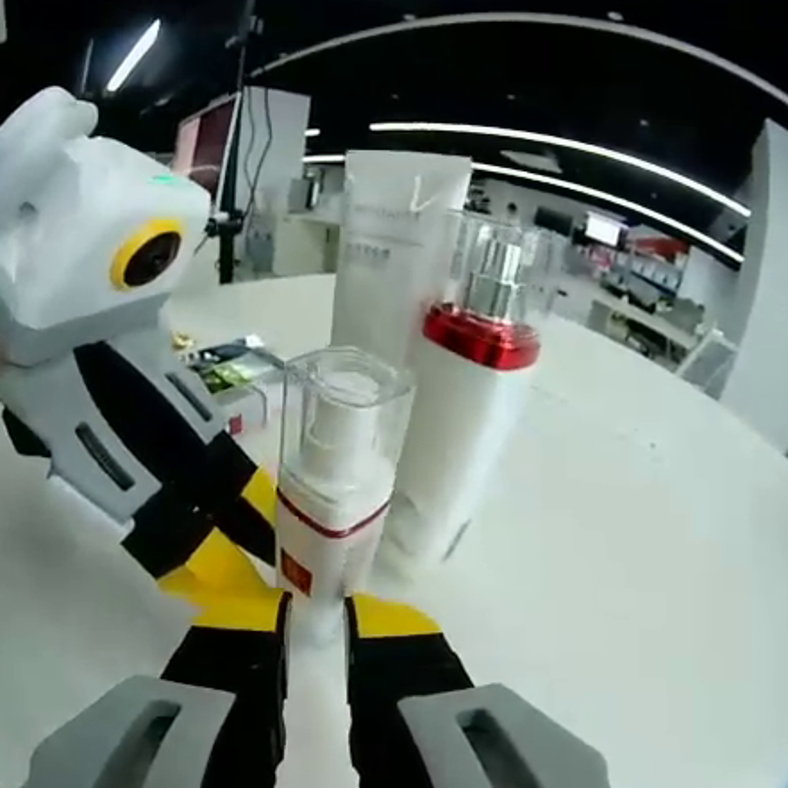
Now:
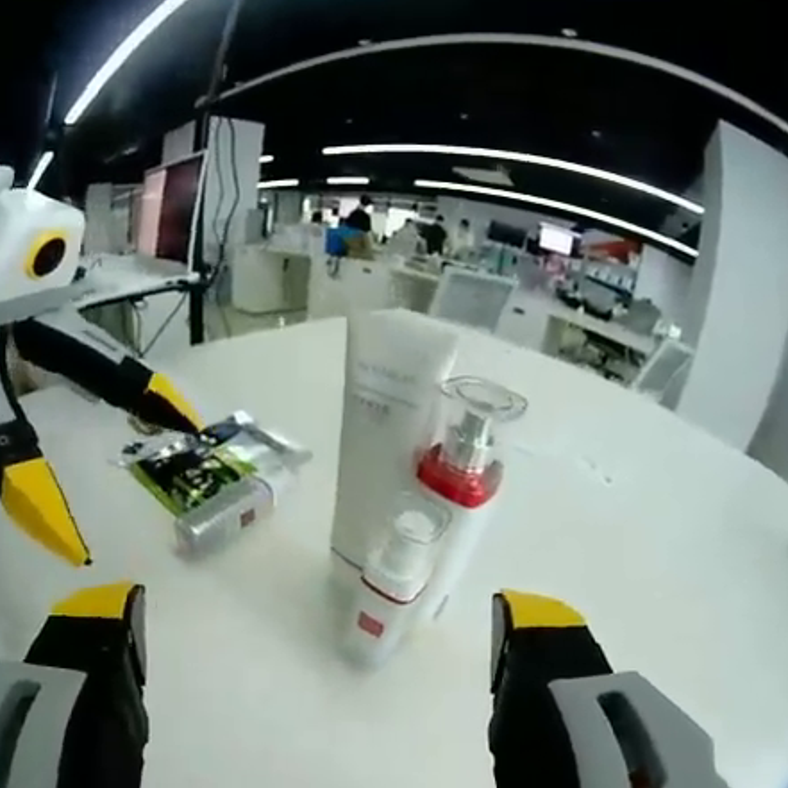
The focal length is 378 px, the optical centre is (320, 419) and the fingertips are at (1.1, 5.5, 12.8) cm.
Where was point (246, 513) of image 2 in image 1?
[235, 418]
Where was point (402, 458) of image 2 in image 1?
[406, 313]
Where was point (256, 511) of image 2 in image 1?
[244, 418]
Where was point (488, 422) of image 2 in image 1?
[512, 251]
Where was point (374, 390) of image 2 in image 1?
[373, 234]
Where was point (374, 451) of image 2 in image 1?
[371, 308]
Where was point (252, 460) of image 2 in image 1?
[254, 377]
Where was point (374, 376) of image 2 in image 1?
[373, 218]
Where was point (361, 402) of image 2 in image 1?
[358, 250]
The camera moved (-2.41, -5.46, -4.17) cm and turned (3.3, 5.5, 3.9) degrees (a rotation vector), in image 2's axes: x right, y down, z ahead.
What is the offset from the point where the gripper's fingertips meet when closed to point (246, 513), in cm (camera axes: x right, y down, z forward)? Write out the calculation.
Match in image 1: (235, 418)
Lens distortion: small
With the camera's turn undone = (235, 418) rotated by (-3.3, -5.5, -3.9) degrees = (197, 447)
Disparity in y = 447 - 513 = -66 px
Pixels from centre = 447 - 419 = 28 px
Depth = (focal length · move down - pixels from centre · move ahead) / disparity = (378 · (-5.46) - 28 · (-4.17)) / (-66) = (-2063.88 - (-116.76)) / (-66) = -1947.12 / (-66) = 29.5 cm
Right of the camera ≈ -6.0 cm
Down from the camera ≈ 7.6 cm
Offset = (right, down, depth) - fingertips = (-6.0, 7.6, 29.5) - (1.1, 5.5, 12.8) = (-7.1, 2.1, 16.7) cm
Would the fingertips close on that exact spot? no
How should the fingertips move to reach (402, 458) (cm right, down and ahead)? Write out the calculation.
Match in image 1: (406, 313)
Lens distortion: small
With the camera's turn undone = (406, 313) rotated by (-3.3, -5.5, -3.9) degrees = (361, 333)
Disparity in y = 333 - 458 = -125 px
Pixels from centre = 333 - 419 = -86 px
Depth = (focal length · move down - pixels from centre · move ahead) / disparity = (378 · (-5.46) - (-86) · (-4.17)) / (-125) = (-2063.88 - 358.62) / (-125) = -2422.5 / (-125) = 19.4 cm
Right of the camera = (x - centre x) · depth / focal length = (402 - 320) · 19.4 / 378 = 4.2 cm
Down from the camera = (y - centre y) · depth / focal length = (458 - 419) · 19.4 / 378 = 2.0 cm
Offset = (right, down, depth) - fingertips = (4.2, 2.0, 19.4) - (1.1, 5.5, 12.8) = (3.1, -3.5, 6.6) cm
Would the fingertips close on that exact spot? no
